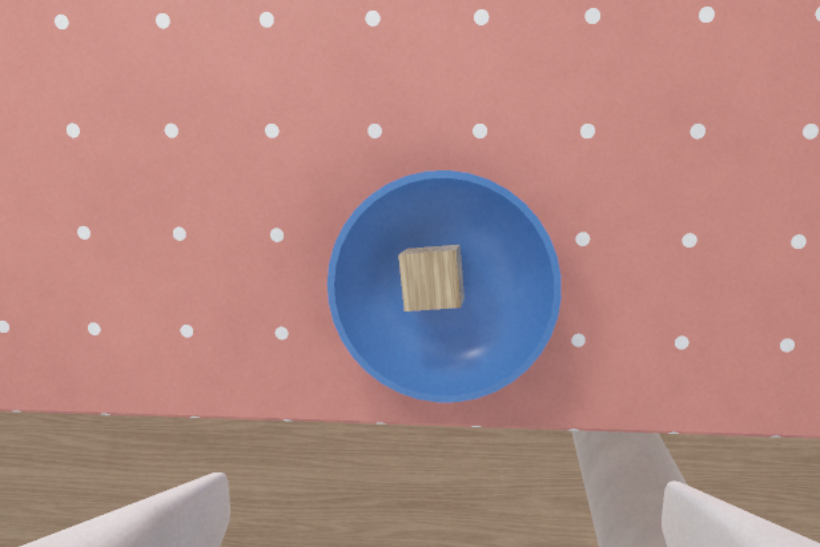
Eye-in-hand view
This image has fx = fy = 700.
- offset from gripper axis to the cube located at (x=431, y=277): left 0.8 centimetres / up 0.6 centimetres
- offset from gripper axis to the spot at pixel (x=226, y=81): left 9.6 centimetres / up 8.3 centimetres
- offset from gripper axis to the spot at pixel (x=230, y=238): left 9.9 centimetres / up 1.6 centimetres
